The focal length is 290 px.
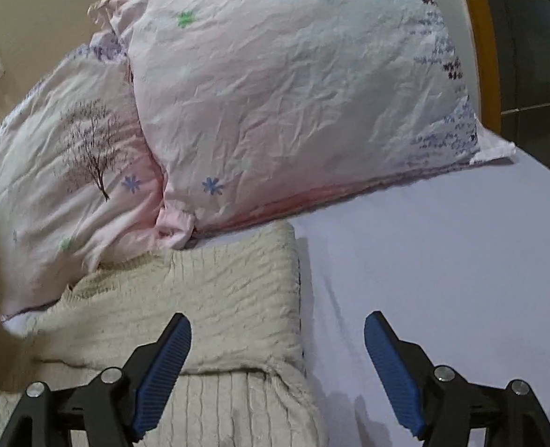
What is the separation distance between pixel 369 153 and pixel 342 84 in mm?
82

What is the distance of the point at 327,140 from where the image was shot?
0.287 metres

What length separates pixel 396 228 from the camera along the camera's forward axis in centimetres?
27.0

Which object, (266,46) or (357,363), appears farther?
(266,46)

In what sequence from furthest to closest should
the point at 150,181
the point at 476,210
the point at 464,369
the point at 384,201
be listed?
1. the point at 150,181
2. the point at 384,201
3. the point at 476,210
4. the point at 464,369

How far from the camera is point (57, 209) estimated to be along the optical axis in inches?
12.69

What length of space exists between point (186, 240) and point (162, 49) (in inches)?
9.51

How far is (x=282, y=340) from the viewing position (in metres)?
0.197

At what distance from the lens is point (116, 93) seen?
0.326 metres

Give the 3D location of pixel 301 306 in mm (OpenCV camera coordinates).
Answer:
(23, 70, 236)

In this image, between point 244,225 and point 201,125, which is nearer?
point 201,125

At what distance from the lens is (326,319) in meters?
0.216

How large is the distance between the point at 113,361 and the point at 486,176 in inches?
18.73

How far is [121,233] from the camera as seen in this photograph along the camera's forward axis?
0.340 metres

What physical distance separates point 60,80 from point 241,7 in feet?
0.900

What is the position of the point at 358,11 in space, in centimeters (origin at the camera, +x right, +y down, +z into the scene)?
(8.1, -21.4, 22.3)

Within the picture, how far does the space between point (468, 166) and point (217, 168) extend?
311 mm

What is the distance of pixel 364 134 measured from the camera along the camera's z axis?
0.285 meters

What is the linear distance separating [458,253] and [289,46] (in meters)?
0.251

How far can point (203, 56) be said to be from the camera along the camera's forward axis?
0.266 metres

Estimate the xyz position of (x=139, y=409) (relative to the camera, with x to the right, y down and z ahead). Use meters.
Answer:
(-0.039, 0.051, 0.062)

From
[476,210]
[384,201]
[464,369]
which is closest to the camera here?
[464,369]

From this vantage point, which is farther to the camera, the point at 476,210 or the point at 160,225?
the point at 160,225
